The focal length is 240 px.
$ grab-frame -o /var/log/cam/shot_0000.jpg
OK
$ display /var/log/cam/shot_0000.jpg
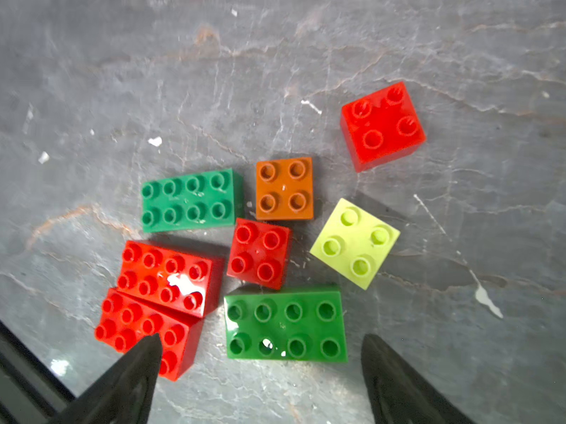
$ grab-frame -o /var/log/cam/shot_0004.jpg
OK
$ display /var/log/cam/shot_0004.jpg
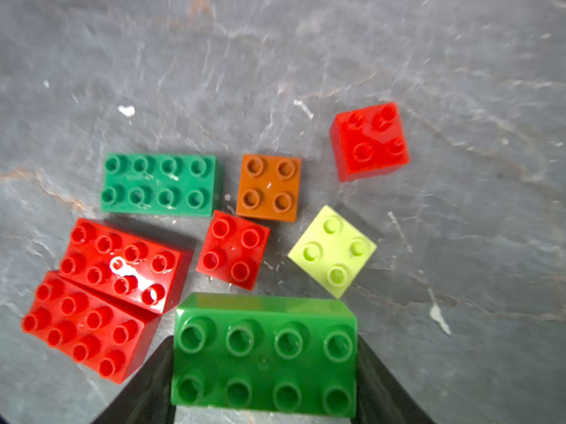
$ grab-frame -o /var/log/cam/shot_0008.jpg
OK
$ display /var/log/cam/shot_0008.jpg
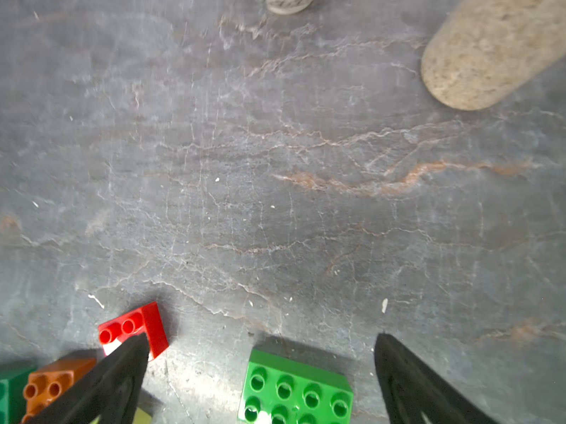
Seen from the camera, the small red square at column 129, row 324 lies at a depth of 14.6 cm.
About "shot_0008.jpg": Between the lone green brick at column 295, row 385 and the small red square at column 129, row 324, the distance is 11.0 cm.
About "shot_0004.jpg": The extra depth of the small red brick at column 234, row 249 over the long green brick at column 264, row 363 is 4.3 cm.
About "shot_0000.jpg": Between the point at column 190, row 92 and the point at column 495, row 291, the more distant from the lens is the point at column 190, row 92.
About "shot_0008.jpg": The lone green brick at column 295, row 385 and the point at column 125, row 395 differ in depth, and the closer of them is the point at column 125, row 395.
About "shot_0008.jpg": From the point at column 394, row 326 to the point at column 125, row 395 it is 15.5 cm.
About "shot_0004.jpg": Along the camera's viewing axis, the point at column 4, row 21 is 15.7 cm out.
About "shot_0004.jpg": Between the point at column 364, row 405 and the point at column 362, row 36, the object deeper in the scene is the point at column 362, row 36.
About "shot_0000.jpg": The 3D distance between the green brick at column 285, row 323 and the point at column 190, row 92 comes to 16.0 cm.
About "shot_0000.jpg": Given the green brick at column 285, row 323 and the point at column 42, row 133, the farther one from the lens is the point at column 42, row 133.
